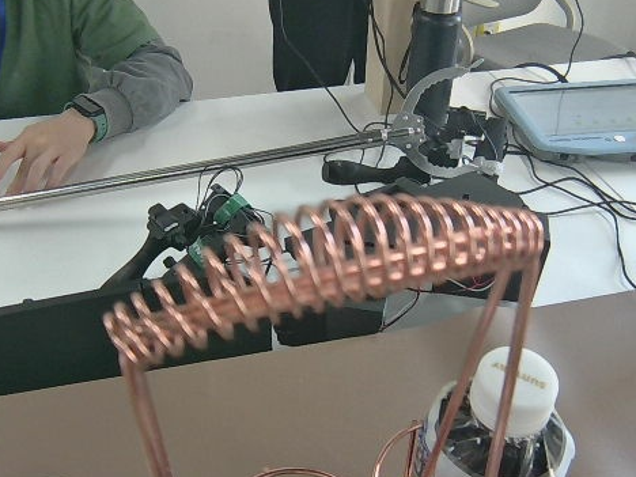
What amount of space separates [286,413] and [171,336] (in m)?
0.380

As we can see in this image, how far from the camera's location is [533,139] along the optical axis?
3.150 feet

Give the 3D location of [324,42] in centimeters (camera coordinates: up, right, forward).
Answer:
(41.5, 1.3, 136.3)

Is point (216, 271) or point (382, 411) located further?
point (382, 411)

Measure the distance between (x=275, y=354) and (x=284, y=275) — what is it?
0.419 m

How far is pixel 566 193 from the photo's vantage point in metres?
0.899

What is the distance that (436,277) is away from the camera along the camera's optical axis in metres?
0.125

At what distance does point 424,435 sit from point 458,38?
0.796 metres

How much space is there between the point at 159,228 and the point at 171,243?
2.3cm

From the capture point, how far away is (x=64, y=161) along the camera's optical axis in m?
0.867

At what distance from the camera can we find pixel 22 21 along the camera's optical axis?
3.507 ft

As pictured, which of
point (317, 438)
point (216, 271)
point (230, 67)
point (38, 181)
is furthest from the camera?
point (230, 67)

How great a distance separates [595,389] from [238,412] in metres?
0.281

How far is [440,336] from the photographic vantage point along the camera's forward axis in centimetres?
53.7

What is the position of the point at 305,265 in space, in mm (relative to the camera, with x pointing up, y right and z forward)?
(-5, -2, 117)

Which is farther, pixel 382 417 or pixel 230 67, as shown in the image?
pixel 230 67

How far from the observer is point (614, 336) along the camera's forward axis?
541 mm

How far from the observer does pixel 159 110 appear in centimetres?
103.1

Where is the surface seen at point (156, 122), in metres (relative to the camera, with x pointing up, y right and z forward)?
(0.190, -0.265, 1.049)

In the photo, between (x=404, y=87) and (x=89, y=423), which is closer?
(x=89, y=423)

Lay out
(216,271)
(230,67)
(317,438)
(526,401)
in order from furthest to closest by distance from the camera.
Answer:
(230,67), (317,438), (526,401), (216,271)

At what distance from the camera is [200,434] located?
46.1 centimetres

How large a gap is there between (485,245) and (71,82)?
1.166m
